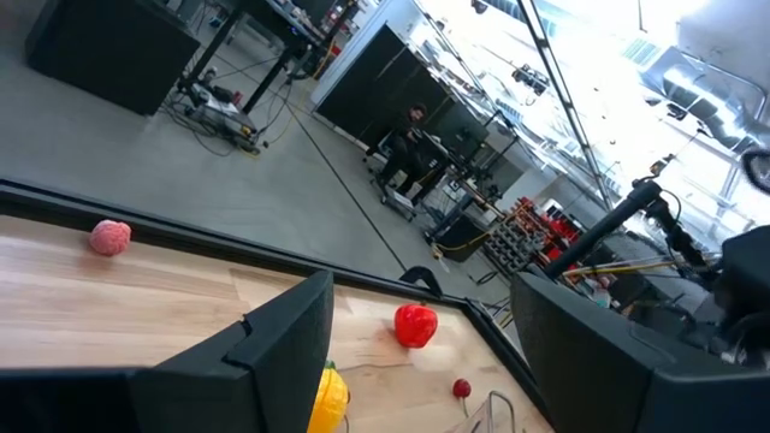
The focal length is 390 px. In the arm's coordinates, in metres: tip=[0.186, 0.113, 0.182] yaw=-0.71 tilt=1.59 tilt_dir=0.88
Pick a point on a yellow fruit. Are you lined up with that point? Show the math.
Yellow fruit: pixel (330, 407)
Spot straight below the gripper: below the picture
Error right in the picture ~ 0.063 m
Error up in the picture ~ 0.127 m
Picture right, in the arm's axes = (cos(yaw), sin(yaw)) = (cos(-0.71), sin(-0.71)) = (0.758, -0.652)
Picture up, in the arm's axes = (-sin(yaw), cos(yaw)) = (0.652, 0.758)
Move = error right * picture right + error up * picture up = 0.063 * (0.758, -0.652) + 0.127 * (0.652, 0.758) = (0.131, 0.055) m
Target = tip + move = (0.186, 0.113) + (0.131, 0.055) = (0.317, 0.168) m
Distance to move = sqrt(0.131**2 + 0.055**2) = 0.142 m
Lined up (within 0.02 m)? 0.142 >= 0.02, so no
